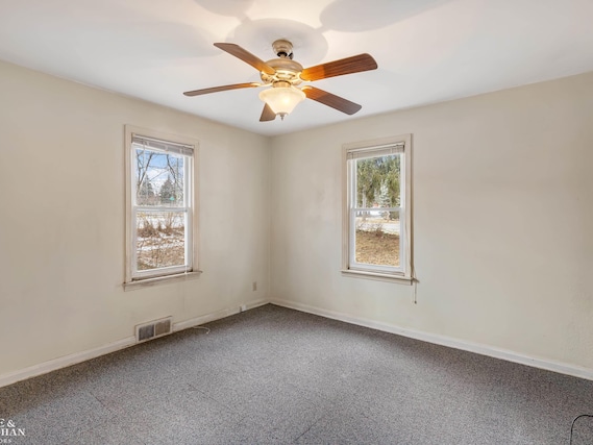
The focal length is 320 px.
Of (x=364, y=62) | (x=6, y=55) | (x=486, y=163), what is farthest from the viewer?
(x=486, y=163)

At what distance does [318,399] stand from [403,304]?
65.2 inches

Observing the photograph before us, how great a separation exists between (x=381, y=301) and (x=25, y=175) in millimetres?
3592

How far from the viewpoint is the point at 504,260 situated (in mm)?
2964

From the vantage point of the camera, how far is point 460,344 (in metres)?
3.18

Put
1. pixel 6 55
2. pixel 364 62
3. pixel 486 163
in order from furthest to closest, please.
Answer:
pixel 486 163 > pixel 6 55 > pixel 364 62

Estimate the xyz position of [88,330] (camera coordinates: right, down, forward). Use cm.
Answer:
(-189, 98, 288)

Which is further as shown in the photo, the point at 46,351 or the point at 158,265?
the point at 158,265

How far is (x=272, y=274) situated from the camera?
4.76m

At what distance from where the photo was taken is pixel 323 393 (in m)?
2.38

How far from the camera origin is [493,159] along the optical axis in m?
3.01

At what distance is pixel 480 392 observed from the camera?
2403 mm

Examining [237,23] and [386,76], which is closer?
[237,23]

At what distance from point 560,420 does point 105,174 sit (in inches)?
158

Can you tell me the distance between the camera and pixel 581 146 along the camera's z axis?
104 inches

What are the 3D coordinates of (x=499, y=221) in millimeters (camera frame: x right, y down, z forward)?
(1878, -9, 2982)

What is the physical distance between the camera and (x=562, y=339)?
2714 millimetres

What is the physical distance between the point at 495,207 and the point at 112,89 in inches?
147

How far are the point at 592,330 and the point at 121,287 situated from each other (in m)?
4.15

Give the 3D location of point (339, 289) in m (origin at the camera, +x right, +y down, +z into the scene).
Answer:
(0.54, 0.84, 4.05)

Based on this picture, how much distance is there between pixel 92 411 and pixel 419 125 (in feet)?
12.3

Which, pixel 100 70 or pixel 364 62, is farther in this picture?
pixel 100 70

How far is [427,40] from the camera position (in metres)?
2.13
